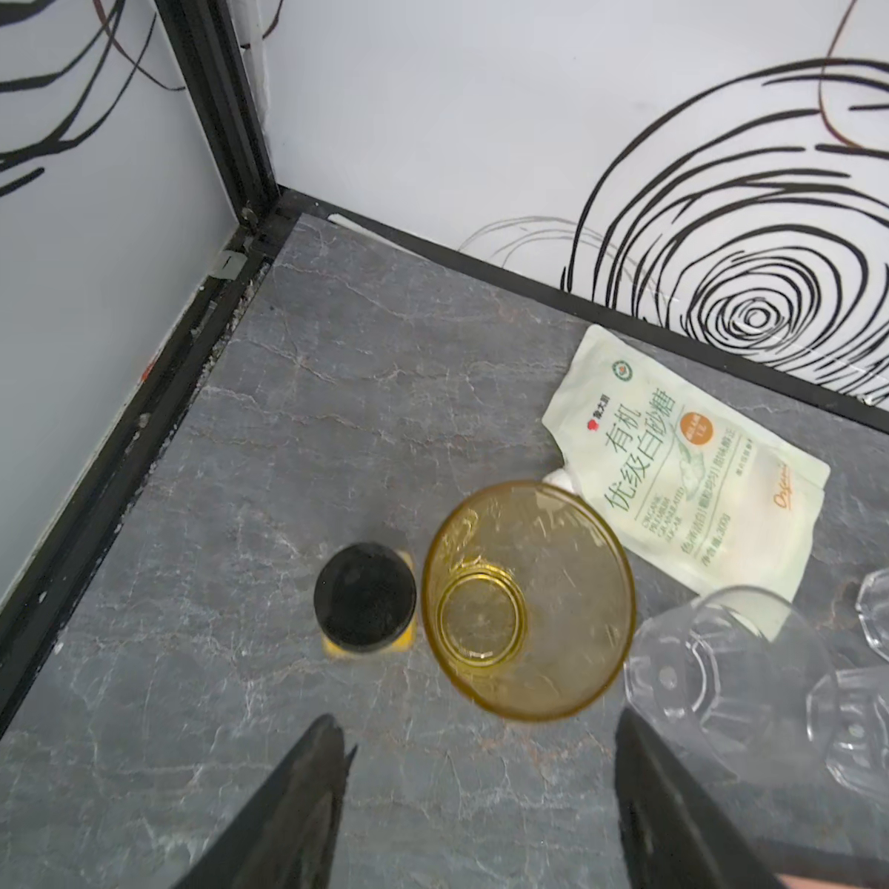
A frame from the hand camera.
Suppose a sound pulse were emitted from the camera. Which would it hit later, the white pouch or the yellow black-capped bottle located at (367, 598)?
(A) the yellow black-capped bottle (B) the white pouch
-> (B)
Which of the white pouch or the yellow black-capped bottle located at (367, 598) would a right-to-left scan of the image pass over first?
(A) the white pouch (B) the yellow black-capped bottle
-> (A)
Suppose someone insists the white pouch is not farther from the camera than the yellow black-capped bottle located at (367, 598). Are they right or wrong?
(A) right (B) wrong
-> (B)
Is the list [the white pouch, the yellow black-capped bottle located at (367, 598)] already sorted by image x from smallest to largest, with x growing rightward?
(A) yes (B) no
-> (B)
